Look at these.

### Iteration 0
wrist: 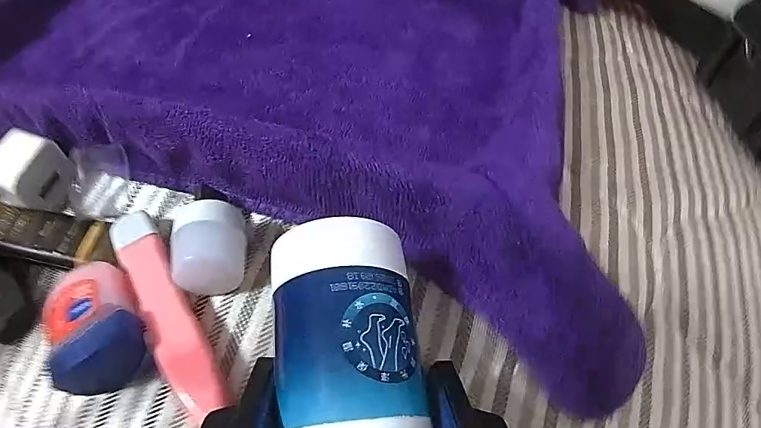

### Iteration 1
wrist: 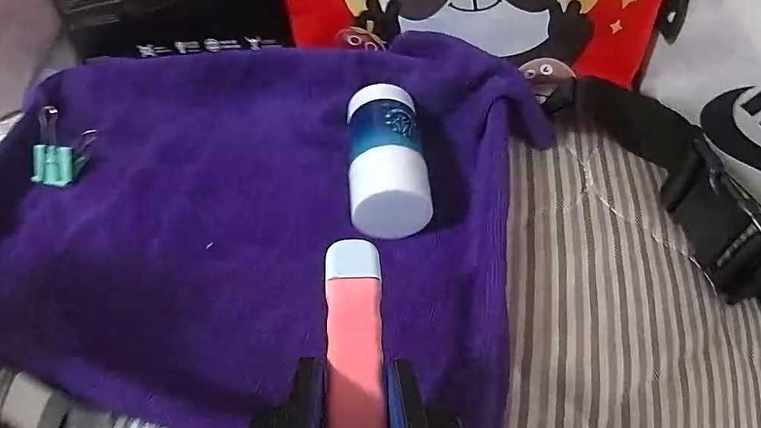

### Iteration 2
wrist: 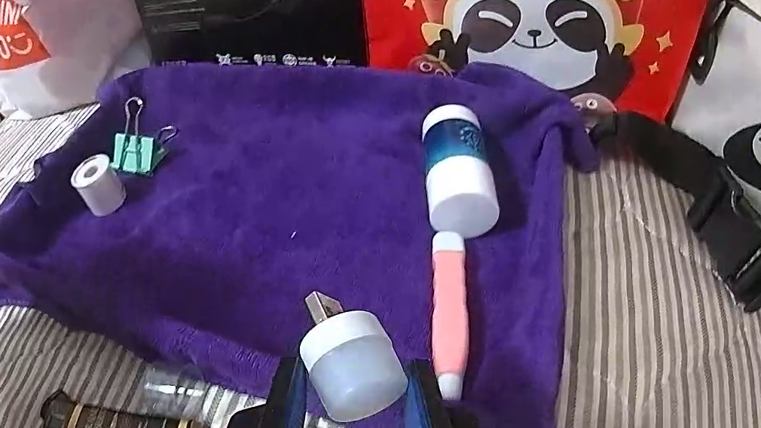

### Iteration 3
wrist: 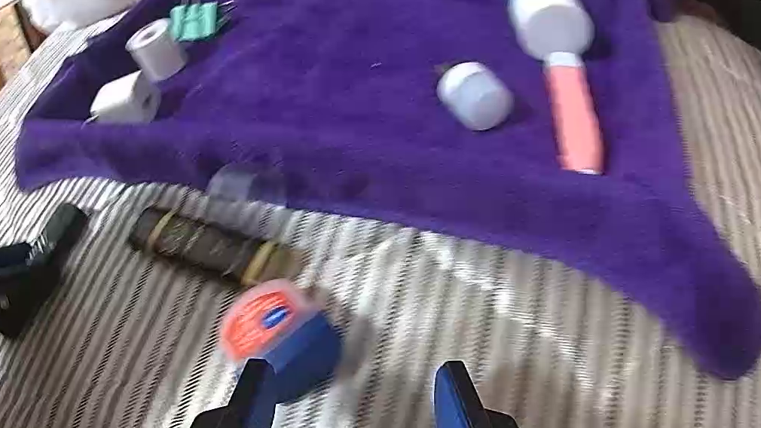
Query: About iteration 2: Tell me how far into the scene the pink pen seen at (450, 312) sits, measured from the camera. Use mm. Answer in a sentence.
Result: The distance from the camera to the pink pen seen at (450, 312) comes out to 205 mm.
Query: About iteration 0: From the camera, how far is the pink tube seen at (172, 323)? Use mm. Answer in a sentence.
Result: The depth of the pink tube seen at (172, 323) is 125 mm.
